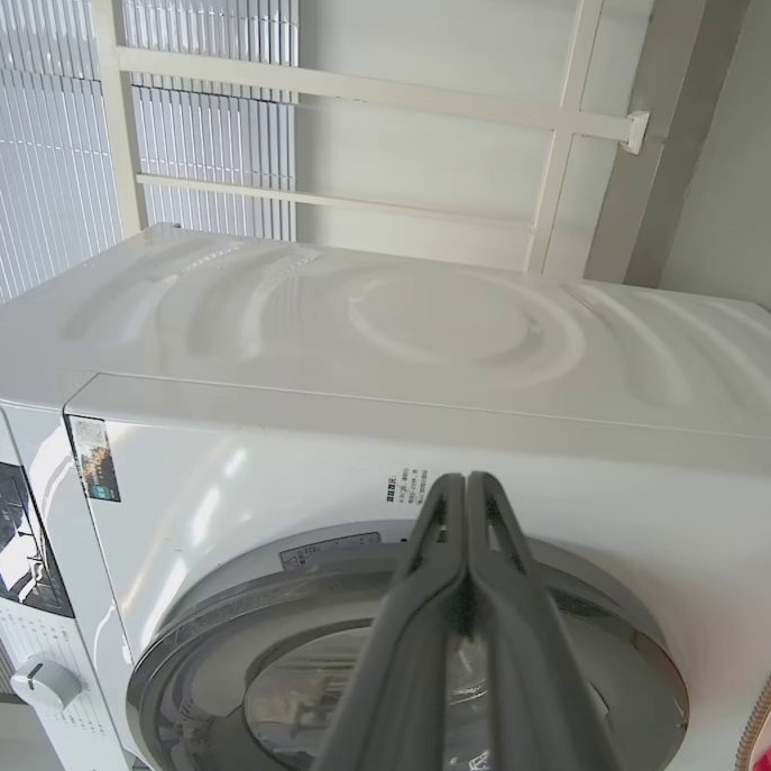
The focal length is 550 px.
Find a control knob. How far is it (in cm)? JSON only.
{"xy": [45, 682], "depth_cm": 47.6}
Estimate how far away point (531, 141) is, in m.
1.092
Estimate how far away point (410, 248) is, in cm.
119.2
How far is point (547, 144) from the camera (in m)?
1.093
